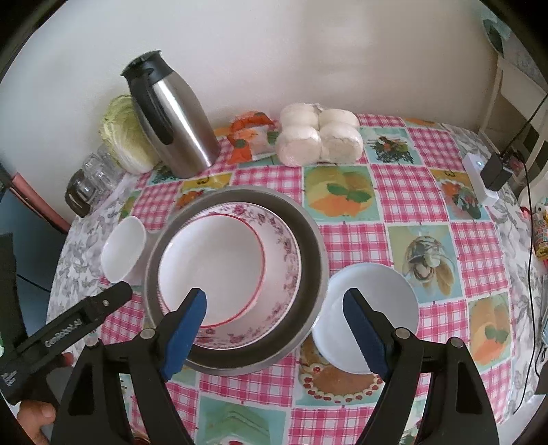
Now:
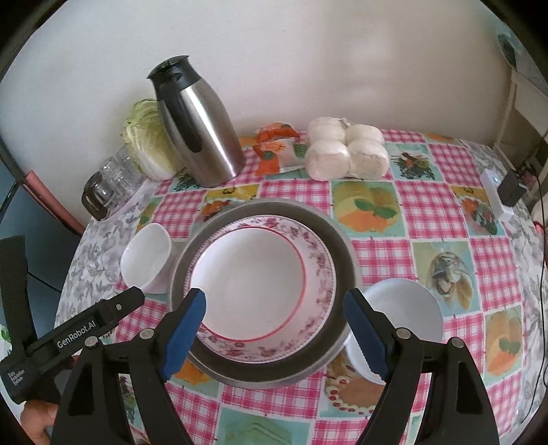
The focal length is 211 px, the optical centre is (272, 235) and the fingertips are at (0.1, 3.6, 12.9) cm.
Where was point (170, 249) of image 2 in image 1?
[145, 241]
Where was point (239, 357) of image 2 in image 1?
[209, 343]
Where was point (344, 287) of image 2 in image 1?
[311, 273]
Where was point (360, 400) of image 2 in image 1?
[336, 388]
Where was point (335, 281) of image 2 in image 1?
[300, 266]
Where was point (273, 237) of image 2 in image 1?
[237, 223]
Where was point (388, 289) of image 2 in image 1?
[361, 274]
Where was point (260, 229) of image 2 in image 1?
[226, 217]
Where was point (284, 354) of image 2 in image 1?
[251, 340]
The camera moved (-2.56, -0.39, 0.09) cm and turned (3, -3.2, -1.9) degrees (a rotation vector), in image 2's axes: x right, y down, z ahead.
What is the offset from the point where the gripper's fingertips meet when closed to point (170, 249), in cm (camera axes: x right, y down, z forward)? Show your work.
Match in image 1: (145, 241)
Lens distortion: too large to triangulate
Depth by eye ≈ 27.7 cm
Right of the camera ≈ -14.7 cm
Down from the camera ≈ 2.1 cm
From the fingertips = (right, down, depth) - fingertips = (-14.7, 2.1, 27.7) - (0.1, 3.6, 12.9) = (-14.8, -1.5, 14.8) cm
Between the fingers? no
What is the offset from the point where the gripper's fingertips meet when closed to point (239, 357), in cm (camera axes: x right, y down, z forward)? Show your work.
Match in image 1: (209, 343)
Lens distortion: too large to triangulate
Depth by eye ≈ 18.9 cm
Right of the camera ≈ -3.5 cm
Down from the camera ≈ 12.6 cm
From the fingertips = (right, down, depth) - fingertips = (-3.5, 12.6, 18.9) - (0.1, 3.6, 12.9) = (-3.6, 9.0, 6.0) cm
Between the fingers? no
